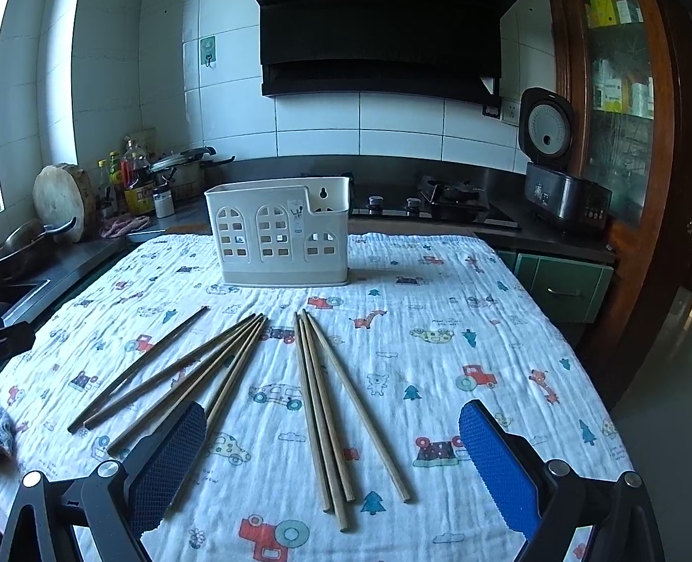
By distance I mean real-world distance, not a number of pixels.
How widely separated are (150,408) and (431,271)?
0.43 meters

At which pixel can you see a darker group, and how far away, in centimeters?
[151,381], 25.9 centimeters

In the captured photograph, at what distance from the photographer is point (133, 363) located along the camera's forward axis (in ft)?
0.91

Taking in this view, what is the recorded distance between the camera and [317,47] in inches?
35.15

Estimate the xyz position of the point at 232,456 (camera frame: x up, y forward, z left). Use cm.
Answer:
(-13.1, 19.9, 8.6)

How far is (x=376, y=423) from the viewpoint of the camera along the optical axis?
0.766 ft

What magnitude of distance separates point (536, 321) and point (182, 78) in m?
1.48

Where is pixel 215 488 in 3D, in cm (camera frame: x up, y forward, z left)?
(-14.6, 17.3, 9.2)

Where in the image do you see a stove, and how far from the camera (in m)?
[452, 198], 0.939 m

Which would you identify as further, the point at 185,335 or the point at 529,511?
the point at 185,335

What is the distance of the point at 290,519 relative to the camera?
0.519ft

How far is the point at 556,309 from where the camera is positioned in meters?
0.80

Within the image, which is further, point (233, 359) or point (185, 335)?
point (185, 335)

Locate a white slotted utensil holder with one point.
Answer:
[279, 239]

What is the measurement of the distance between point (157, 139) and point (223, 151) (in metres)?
0.35

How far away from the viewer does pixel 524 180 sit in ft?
3.74

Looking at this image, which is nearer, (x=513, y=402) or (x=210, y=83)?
(x=513, y=402)

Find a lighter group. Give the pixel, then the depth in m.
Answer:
(323, 404), 0.245 m

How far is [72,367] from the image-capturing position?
0.27 metres

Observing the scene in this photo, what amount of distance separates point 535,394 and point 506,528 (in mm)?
146

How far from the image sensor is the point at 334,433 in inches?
8.60
